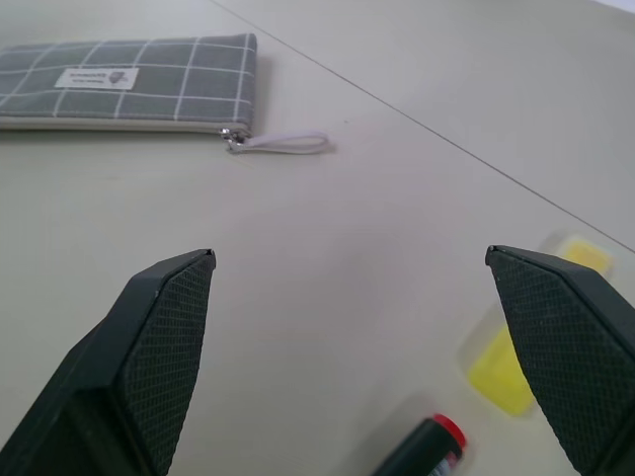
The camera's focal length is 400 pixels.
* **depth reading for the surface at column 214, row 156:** 27.2 centimetres.
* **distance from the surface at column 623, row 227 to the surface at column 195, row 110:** 29.4 centimetres.
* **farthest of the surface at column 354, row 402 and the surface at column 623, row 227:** The surface at column 623, row 227.
